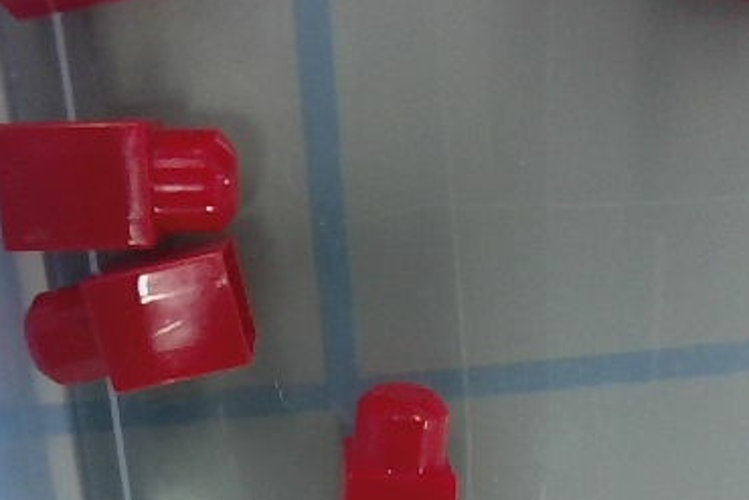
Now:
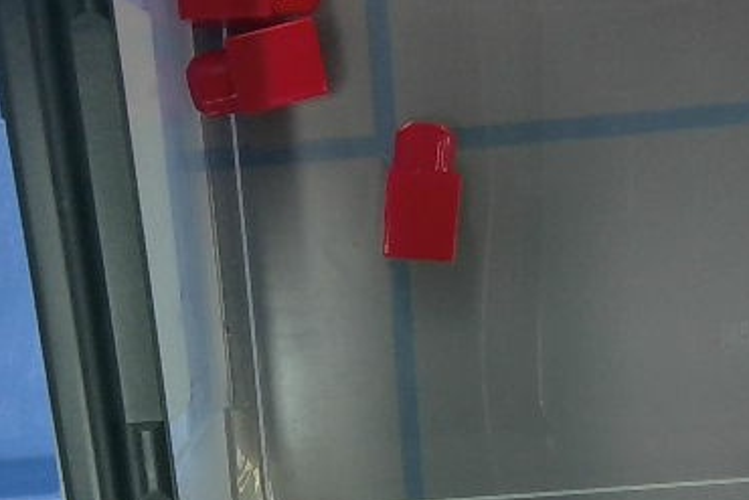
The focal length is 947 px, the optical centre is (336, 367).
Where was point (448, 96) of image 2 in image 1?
[435, 329]
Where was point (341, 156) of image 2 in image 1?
[274, 415]
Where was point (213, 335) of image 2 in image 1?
out of view
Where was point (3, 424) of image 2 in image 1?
out of view
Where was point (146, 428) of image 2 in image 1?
out of view
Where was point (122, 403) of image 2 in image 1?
out of view
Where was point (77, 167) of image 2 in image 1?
out of view
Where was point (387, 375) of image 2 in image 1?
out of view
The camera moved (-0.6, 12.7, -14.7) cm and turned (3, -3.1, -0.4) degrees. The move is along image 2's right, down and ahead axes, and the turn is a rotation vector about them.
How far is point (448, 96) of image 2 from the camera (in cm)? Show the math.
In image 1: (435, 329)
Lens distortion: small
Without the rotation = (435, 329) rotated by (-3, 3.1, 0.4) degrees = (487, 379)
Parallax in y = 379 - 96 = 283 px
Pixels from centre = 379 - 367 = 12 px
Depth = (focal length * move down - pixels from centre * move ahead) / parallax = (947 * 12.7 - 12 * (-14.7)) / 283 = (12026.9 - (-176.4)) / 283 = 12203.3 / 283 = 43.1 cm
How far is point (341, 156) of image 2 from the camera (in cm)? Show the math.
In image 1: (274, 415)
Lens distortion: small
Without the rotation = (274, 415) rotated by (-3, 3.1, 0.4) degrees = (325, 464)
Parallax in y = 464 - 156 = 308 px
Pixels from centre = 464 - 367 = 97 px
Depth = (focal length * move down - pixels from centre * move ahead) / parallax = (947 * 12.7 - 97 * (-14.7)) / 308 = (12026.9 - (-1425.9)) / 308 = 13452.8 / 308 = 43.7 cm
